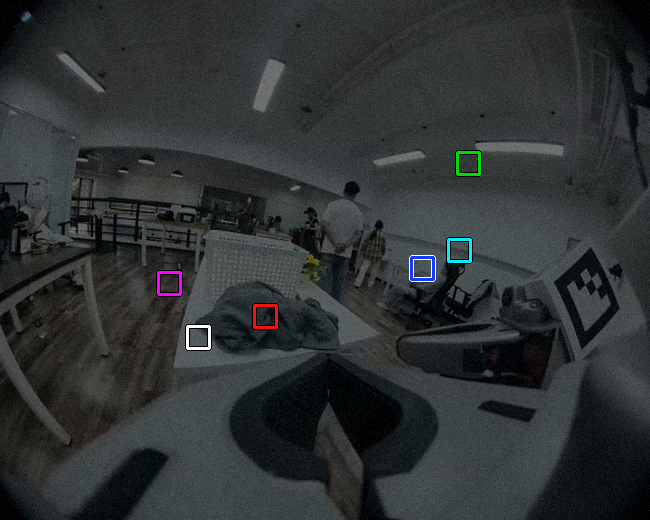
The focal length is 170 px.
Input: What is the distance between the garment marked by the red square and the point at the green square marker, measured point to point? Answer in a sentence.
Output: The distance from the garment marked by the red square to the point at the green square marker is 4.48 m.
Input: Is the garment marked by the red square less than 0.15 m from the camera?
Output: No.
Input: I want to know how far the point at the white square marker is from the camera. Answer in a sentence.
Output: The camera depth at the point at the white square marker is 0.33 m.
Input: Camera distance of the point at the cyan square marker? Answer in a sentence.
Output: The point at the cyan square marker appears at a camera distance of 3.10 m.
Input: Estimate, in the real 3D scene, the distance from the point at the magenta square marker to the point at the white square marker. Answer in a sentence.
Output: The Euclidean distance from the point at the magenta square marker to the point at the white square marker measures 2.27 m.
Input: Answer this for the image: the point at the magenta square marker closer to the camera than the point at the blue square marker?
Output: Yes.
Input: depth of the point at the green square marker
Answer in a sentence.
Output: The camera sees the point at the green square marker at a depth of 2.71 m.
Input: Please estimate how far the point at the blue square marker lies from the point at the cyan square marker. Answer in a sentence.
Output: The point at the blue square marker and the point at the cyan square marker sit about 0.95 m from each other.
